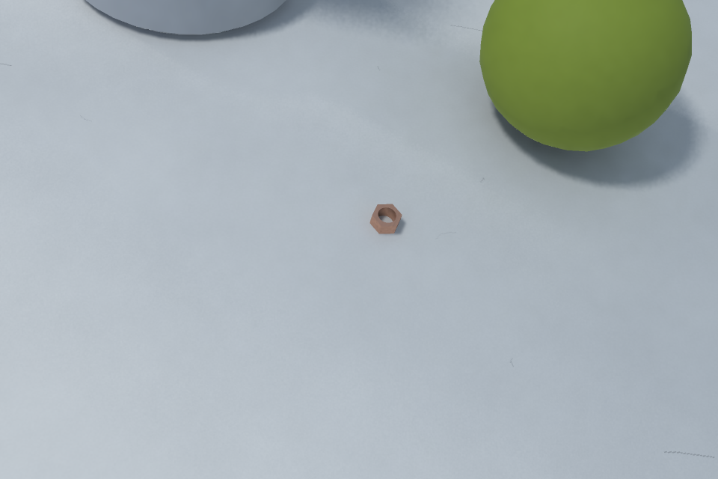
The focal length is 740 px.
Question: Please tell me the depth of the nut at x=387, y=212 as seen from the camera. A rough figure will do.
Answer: 267 millimetres

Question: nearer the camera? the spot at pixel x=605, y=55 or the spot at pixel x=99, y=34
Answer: the spot at pixel x=605, y=55

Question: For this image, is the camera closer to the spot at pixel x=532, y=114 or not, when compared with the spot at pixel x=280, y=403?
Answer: nope

